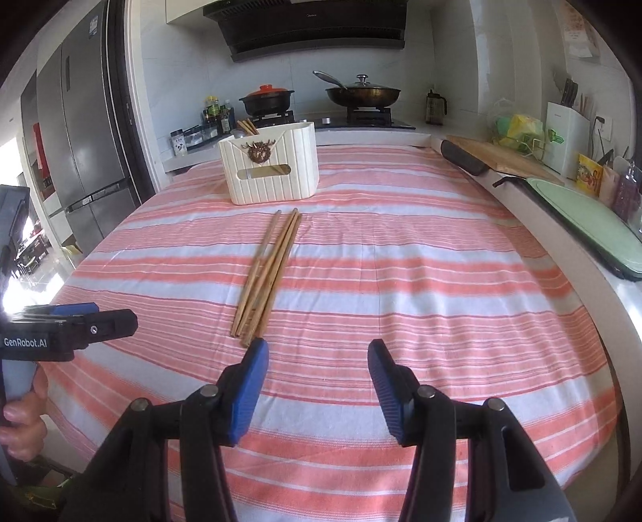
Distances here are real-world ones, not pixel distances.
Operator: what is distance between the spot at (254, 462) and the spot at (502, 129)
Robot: Close to 1028 mm.
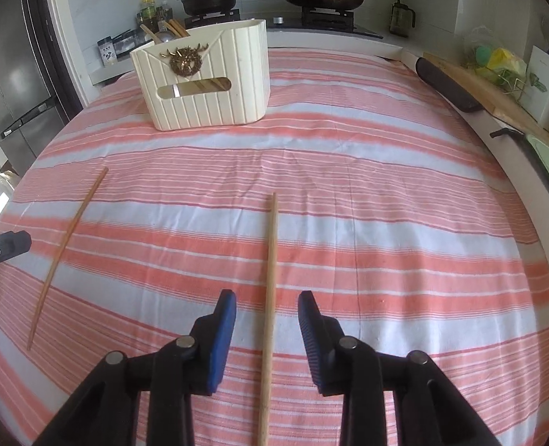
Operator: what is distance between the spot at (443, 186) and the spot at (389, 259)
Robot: Close to 127 mm.
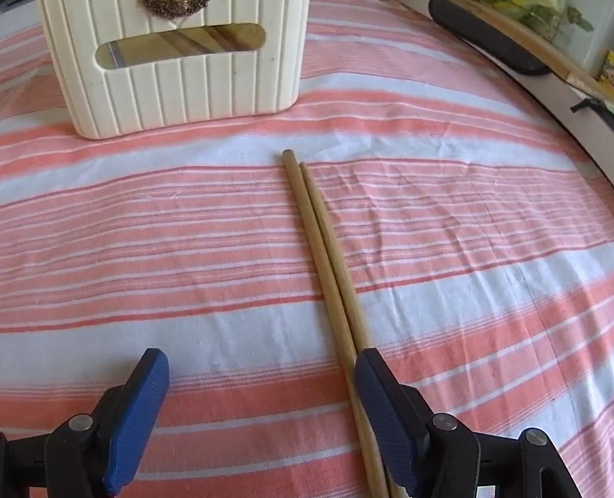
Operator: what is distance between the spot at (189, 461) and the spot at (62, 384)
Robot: Close to 60 mm.
